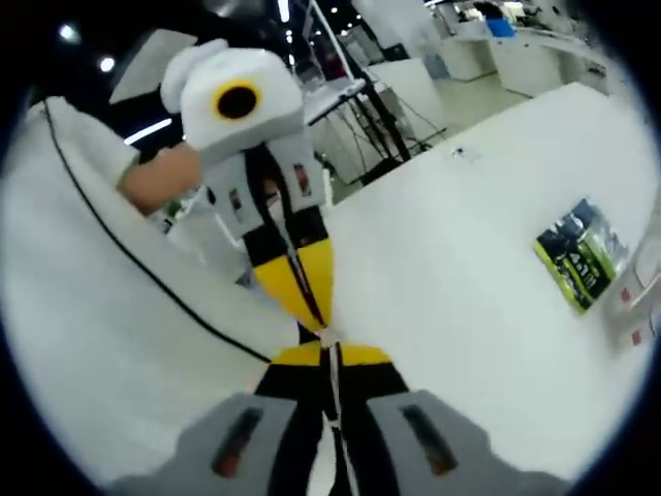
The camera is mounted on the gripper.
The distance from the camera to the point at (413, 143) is 70.0 in.
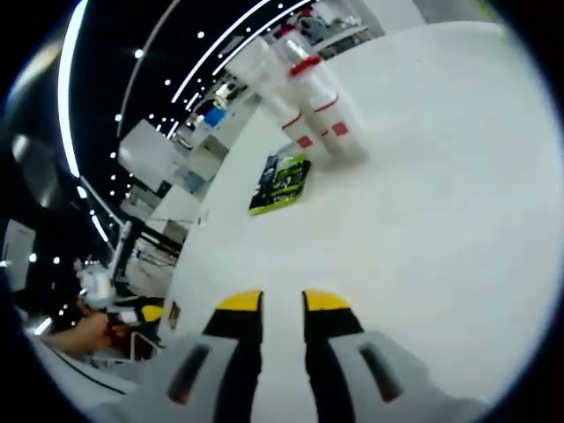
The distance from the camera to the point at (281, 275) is 7.7 in.
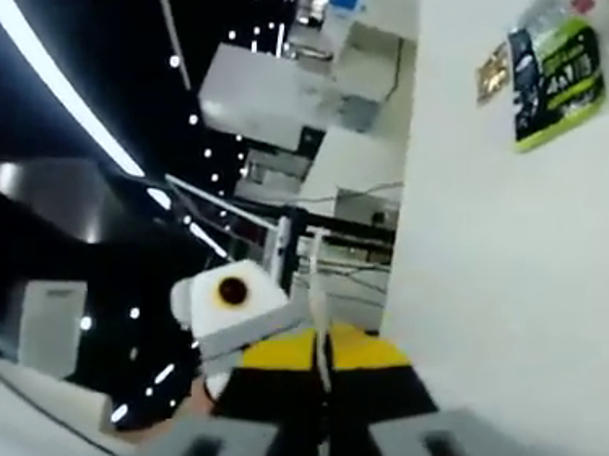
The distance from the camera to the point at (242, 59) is 176.0 in.
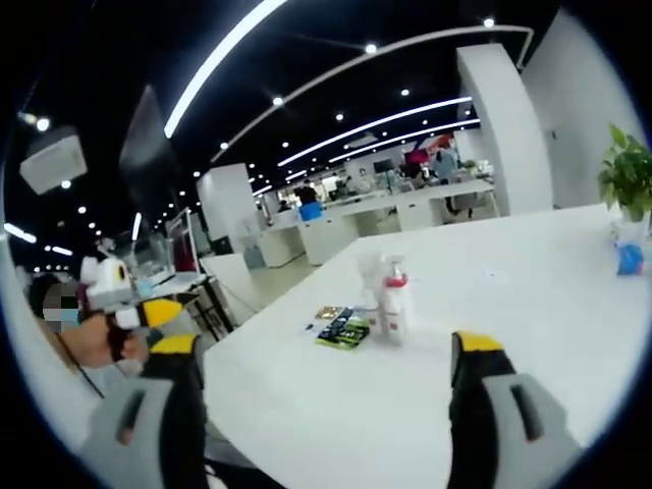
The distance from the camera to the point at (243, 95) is 95.0 in.
